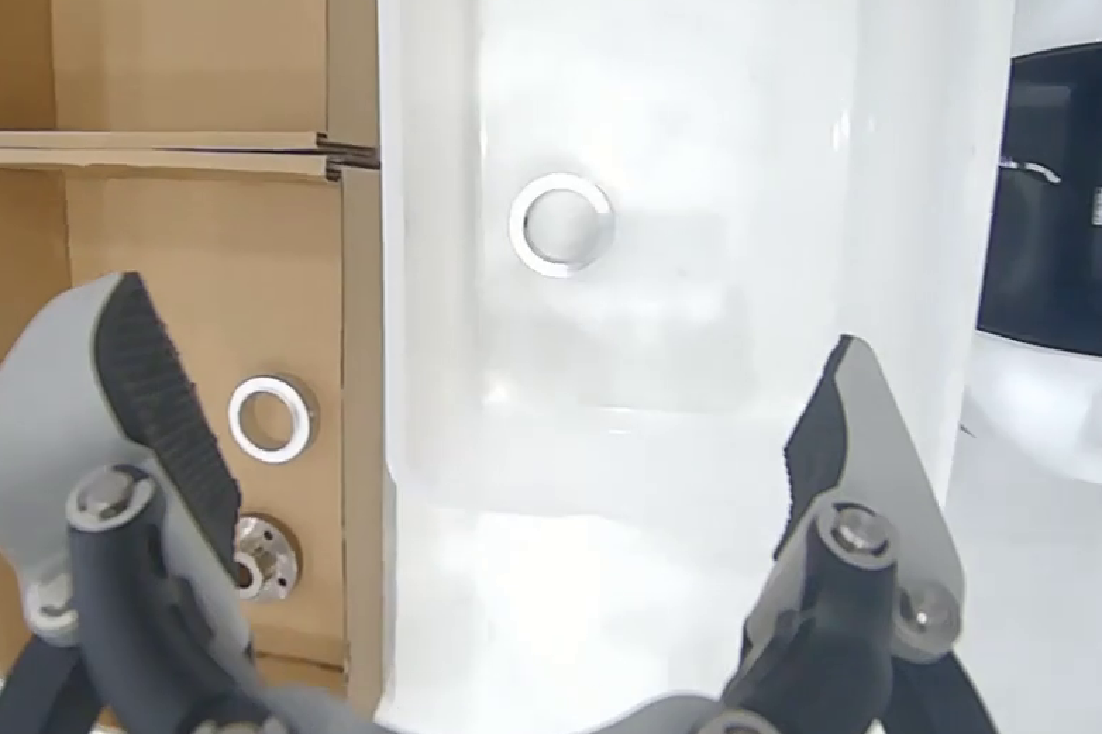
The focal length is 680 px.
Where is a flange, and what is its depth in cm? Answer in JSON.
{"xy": [264, 565], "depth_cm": 38.8}
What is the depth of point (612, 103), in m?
0.32
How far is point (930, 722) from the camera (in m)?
0.07
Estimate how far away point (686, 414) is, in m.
0.34
